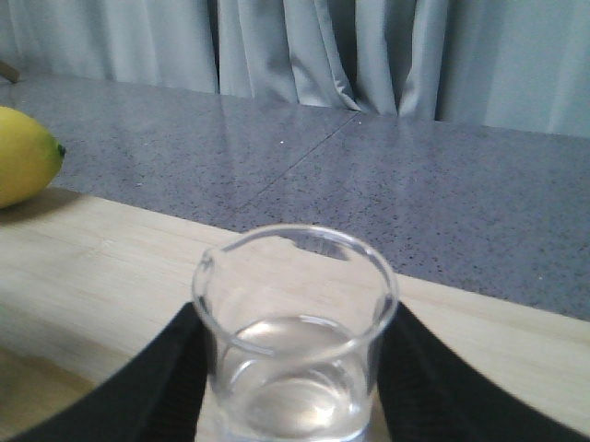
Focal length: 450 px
Point (515, 278) has a depth from the camera of 24.6 cm.
Between point (387, 115) and point (510, 287), the one lying at greater depth is point (387, 115).
Point (194, 214) and point (515, 278) sit about 20.5 cm from each other.
Point (194, 214) has a depth from the camera of 31.5 cm.
The extra depth of point (253, 191) over point (116, 252) is 10.7 cm.
